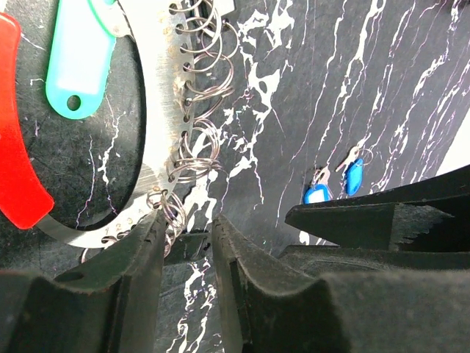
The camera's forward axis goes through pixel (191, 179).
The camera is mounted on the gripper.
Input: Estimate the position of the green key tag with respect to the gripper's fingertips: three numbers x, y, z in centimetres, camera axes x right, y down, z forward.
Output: (-3.9, -6.0, -3.4)
